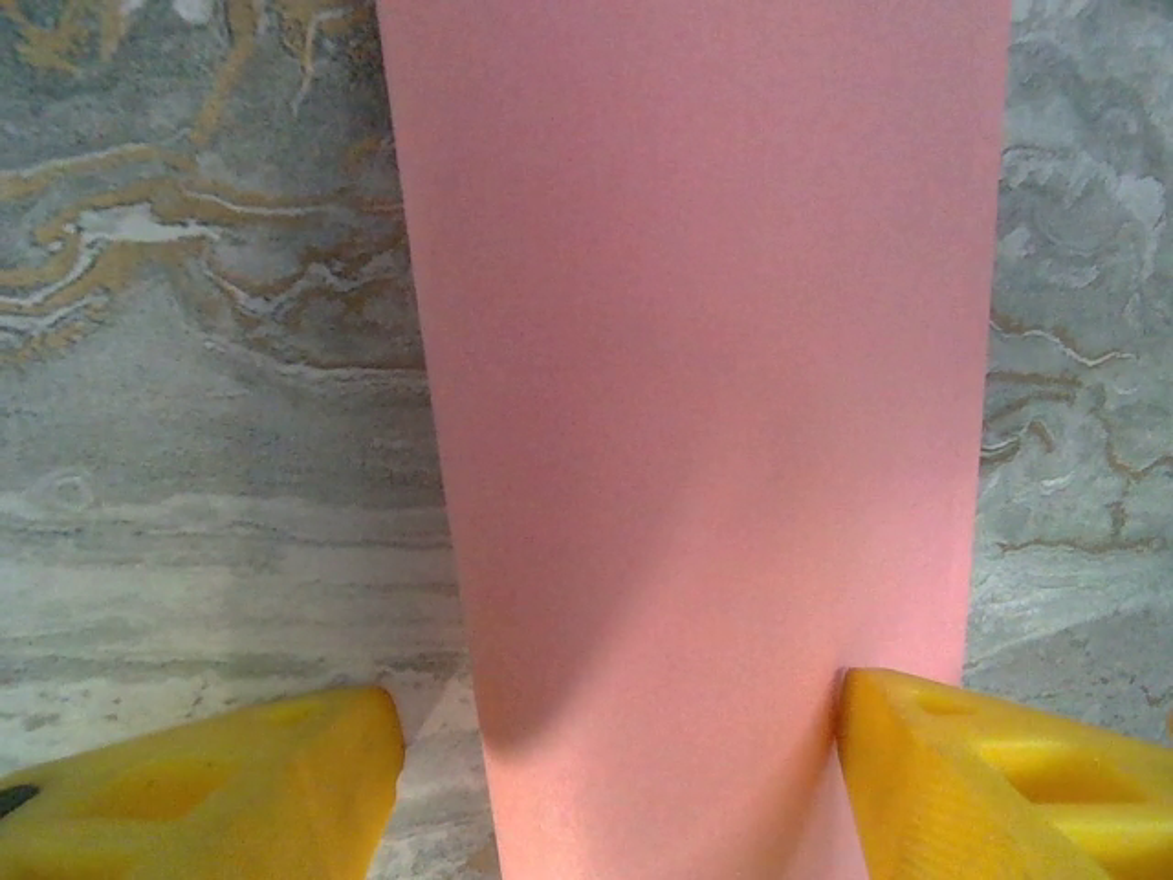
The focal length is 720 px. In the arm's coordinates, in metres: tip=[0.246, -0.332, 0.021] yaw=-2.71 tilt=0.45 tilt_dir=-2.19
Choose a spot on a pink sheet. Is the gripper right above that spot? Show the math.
Pink sheet: pixel (702, 219)
Going straight down, the gripper lands at: (599, 703)
Error right in the image ≈ 0.012 m
Error up in the image ≈ 0.062 m
Image right, in the arm's axes = (cos(yaw), sin(yaw)) = (cos(-2.71), sin(-2.71)) = (-0.908, -0.418)
Image up, in the arm's axes = (-sin(yaw), cos(yaw)) = (0.418, -0.908)
Move = error right * image right + error up * image up = 0.012 * (-0.908, -0.418) + 0.062 * (0.418, -0.908) = (0.015, -0.061) m
Goal = tip + move = (0.246, -0.332) + (0.015, -0.061) = (0.261, -0.393) m
Distance to move = sqrt(0.015^2 + (-0.061)^2) = 0.063 m
Lined up (within 0.02 m)? 0.063 >= 0.02, so no
